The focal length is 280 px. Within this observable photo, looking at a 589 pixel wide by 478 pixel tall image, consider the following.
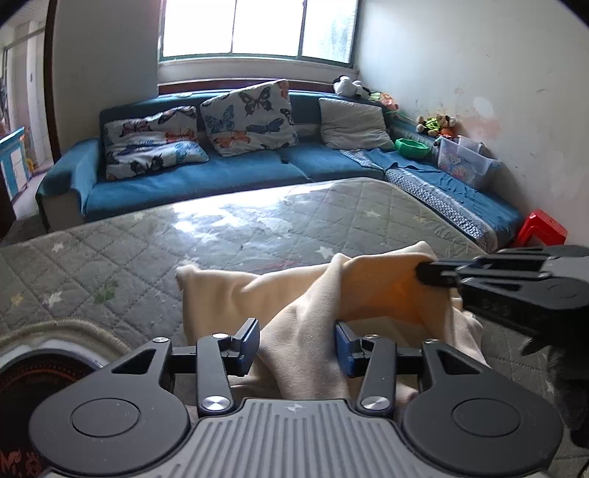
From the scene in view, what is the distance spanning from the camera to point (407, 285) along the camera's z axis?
193mm

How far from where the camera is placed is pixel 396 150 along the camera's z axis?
6.114 ft

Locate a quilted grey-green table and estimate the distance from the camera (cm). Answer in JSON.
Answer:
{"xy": [147, 250], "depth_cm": 29.4}

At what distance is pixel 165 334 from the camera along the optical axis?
0.21 metres

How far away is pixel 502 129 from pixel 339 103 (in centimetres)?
123.7

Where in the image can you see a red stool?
(541, 228)

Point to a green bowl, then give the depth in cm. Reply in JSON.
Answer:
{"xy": [412, 147], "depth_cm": 172.9}

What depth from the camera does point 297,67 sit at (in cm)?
218.4

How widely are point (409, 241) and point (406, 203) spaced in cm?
12.9

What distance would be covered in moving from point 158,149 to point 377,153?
4.606 feet

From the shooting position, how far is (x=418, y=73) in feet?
5.88

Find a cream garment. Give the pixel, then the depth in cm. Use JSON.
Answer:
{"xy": [228, 294], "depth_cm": 20.6}

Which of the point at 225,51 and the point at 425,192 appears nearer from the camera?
the point at 425,192

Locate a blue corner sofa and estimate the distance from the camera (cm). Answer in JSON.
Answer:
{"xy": [184, 184], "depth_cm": 115.6}

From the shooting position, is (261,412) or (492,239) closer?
(261,412)

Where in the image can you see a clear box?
(464, 162)

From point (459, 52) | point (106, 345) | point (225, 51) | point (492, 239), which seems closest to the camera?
point (106, 345)

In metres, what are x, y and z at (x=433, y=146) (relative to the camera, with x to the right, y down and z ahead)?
(1.015, -0.836, 1.730)

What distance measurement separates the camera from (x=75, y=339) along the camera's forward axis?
186 millimetres

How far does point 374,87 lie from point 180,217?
2.75 m

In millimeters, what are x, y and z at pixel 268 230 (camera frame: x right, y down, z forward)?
(-36, -37, 349)

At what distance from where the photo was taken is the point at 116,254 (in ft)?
0.92

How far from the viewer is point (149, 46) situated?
3.771ft
